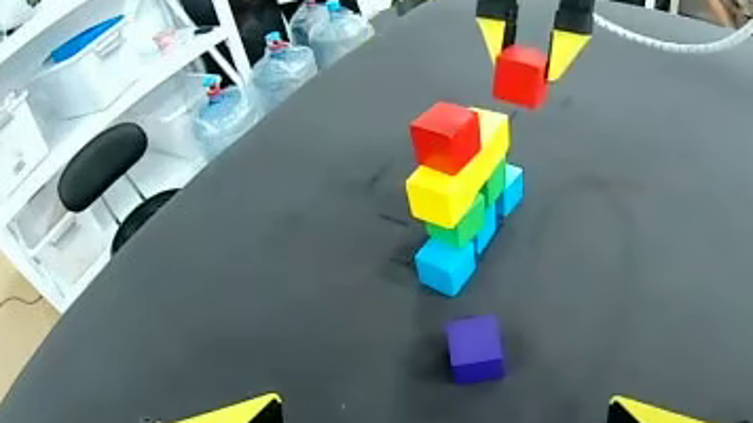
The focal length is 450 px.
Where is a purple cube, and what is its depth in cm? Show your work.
Pixel: (472, 337)
Opposite edges: (471, 317), (479, 382)
Span in pixels = √((479 − 471)² + (382 − 317)²) = 65 px
Physical span ≈ 4.0 cm
Depth = focal length × physical span / span in pixels = 450 × 4.0 / 65 = 27.7 cm
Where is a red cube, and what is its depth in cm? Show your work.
Pixel: (445, 134)
Opposite edges: (411, 137), (479, 137)
Span in pixels = 479 − 411 = 68 px
Physical span ≈ 4.0 cm
Depth = focal length × physical span / span in pixels = 450 × 4.0 / 68 = 26.5 cm
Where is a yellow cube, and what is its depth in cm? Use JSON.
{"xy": [438, 197], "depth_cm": 26.3}
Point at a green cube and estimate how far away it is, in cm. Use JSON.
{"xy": [457, 235], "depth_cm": 29.0}
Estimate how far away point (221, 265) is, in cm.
35.9
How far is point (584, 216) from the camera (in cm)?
35.3
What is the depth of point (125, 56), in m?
1.091
